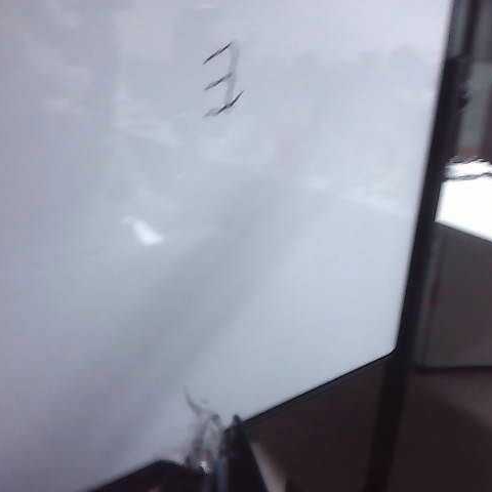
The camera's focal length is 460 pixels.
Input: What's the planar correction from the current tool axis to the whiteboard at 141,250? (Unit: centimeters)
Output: Move 11.5 cm left and 14.0 cm down.
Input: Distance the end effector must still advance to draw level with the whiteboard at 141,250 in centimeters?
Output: 32.3 cm from the fingertips.
